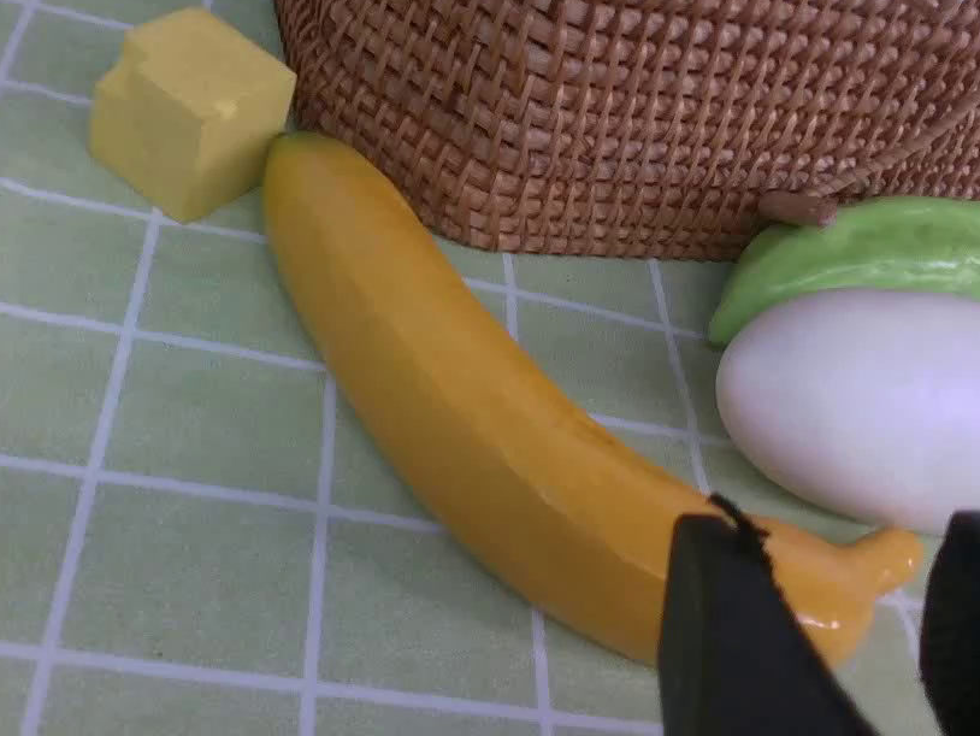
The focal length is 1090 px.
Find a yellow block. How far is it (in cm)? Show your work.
Position in the image: (190, 99)
Endpoints: (136, 188), (244, 36)
Apparent span = √((244 − 136)² + (188 − 36)²) = 186 px
True span ≈ 4.8 cm
Depth = focal length × true span / apparent span = 1090 × 4.8 / 186 = 28.1 cm
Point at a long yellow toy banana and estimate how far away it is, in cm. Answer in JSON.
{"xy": [549, 499], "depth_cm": 21.9}
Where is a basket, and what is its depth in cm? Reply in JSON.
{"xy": [639, 59], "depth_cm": 27.1}
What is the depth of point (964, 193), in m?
0.34
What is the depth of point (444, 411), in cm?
23.1
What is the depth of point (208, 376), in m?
0.25
